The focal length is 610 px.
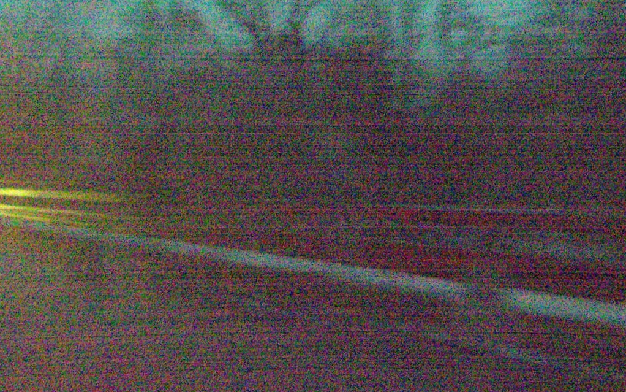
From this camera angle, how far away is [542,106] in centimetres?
2382

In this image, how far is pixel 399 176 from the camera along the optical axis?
46.0 m

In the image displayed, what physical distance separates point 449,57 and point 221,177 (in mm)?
23361

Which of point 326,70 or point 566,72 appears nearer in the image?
point 566,72

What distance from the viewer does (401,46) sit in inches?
1964

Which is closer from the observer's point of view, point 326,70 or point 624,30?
point 624,30

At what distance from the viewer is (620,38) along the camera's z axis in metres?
32.4

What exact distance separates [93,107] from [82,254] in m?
37.8

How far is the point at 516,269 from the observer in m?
18.2

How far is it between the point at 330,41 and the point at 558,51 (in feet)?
50.8

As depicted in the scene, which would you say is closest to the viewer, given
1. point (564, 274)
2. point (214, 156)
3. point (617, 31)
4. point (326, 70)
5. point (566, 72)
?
point (564, 274)

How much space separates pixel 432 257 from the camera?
23.4 m

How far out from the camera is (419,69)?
44117mm

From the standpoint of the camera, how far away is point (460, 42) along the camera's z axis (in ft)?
162

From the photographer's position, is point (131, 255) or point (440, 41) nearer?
point (131, 255)

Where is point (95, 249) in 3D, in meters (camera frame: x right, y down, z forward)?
(-4.13, 0.97, 12.34)

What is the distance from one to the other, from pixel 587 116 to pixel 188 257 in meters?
21.8

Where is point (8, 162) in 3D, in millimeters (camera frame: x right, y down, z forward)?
(-34199, -3862, 73363)

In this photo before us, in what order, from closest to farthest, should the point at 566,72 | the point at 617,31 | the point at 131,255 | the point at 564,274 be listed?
the point at 131,255, the point at 564,274, the point at 617,31, the point at 566,72

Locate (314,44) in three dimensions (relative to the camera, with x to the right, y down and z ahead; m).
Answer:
(0.20, -10.99, 45.42)

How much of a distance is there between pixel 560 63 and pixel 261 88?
810 inches

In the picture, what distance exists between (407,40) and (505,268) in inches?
1337

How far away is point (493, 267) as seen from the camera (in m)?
18.2
